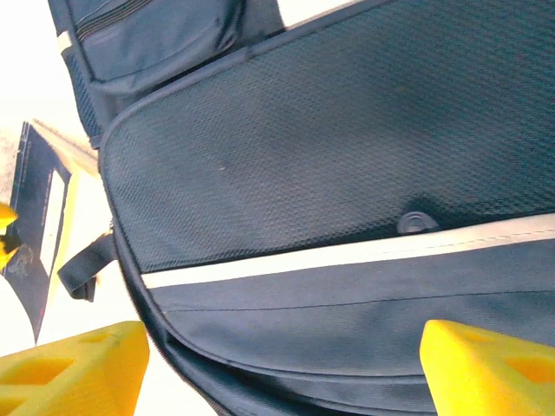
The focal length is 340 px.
Input: The black strap at 87,269 or the book at 39,225: which one is farther away from the camera?
Output: The book
Input: Is it the case that pixel 401,282 lies farther from the camera than pixel 41,157? (Y/N)
Output: N
Input: So how far is the black strap at 87,269 from pixel 492,66? Roughly is fine. Write numbers in words.
Output: Three hundred twenty-eight millimetres
